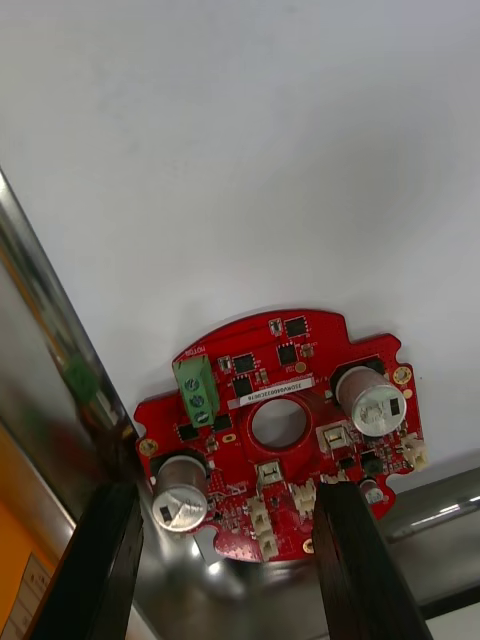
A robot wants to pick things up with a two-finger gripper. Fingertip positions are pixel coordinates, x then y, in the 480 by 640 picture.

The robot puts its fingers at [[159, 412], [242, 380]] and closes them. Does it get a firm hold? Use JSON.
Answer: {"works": true}

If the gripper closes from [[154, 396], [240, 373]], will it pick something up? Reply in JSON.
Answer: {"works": true}

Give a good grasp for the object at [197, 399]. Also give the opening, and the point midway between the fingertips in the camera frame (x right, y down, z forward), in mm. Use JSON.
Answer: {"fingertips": [[147, 408], [249, 373]], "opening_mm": 33, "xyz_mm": [-10, 24, 119]}

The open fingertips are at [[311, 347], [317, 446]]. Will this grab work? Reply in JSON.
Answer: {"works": false, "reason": "slips"}

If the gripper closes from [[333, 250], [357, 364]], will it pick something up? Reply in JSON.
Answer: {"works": false, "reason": "finger_hits_object"}

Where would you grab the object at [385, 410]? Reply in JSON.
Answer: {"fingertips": [[315, 433], [409, 350]]}

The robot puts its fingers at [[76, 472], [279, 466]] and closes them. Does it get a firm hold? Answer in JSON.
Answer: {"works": true}

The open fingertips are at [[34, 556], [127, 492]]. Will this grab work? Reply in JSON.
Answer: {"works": false, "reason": "misses"}

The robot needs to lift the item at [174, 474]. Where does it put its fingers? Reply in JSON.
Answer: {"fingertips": [[119, 476], [239, 483]]}

